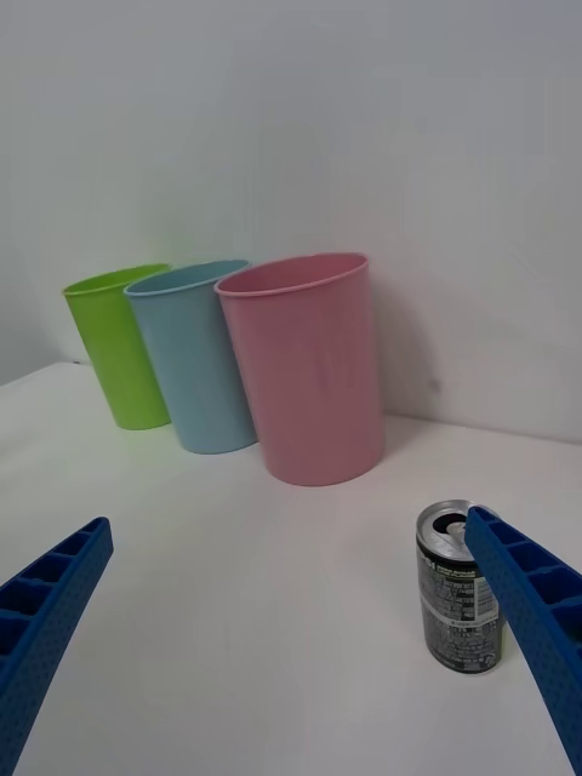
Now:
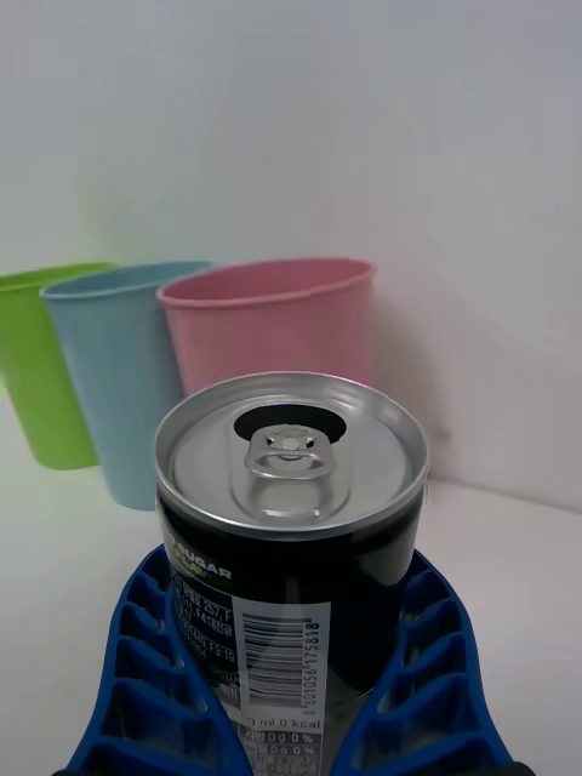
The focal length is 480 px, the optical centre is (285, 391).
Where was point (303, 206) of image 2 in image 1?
[318, 214]
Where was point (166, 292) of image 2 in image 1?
[221, 287]
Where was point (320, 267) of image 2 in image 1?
[332, 260]
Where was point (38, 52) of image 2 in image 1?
[103, 101]
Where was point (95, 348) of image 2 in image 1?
[169, 331]
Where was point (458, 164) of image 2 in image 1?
[430, 179]
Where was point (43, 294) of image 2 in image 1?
[126, 292]
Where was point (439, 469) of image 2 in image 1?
[433, 413]
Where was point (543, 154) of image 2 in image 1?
[489, 170]
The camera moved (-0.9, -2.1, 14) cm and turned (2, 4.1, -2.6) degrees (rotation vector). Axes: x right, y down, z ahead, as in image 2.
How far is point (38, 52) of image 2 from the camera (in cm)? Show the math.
Same point in image 1: (103, 101)
Lens distortion: too large to triangulate
Depth by eye ≈ 55.0 cm
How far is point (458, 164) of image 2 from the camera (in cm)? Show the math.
Same point in image 1: (430, 179)
Lens distortion: small
With the camera's turn undone = (430, 179) rotated by (-2, -4.1, 2.6) degrees = (400, 208)
Parallax in x = 400 − 458 = -58 px
Pixels from centre = 400 − 285 = 115 px
Depth = (focal length × move right − pixels from centre × move ahead) / parallax = (480 × (-0.9) − 115 × 14) / (-58) = (-432 − 1610) / (-58) = -2042 / (-58) = 35.2 cm
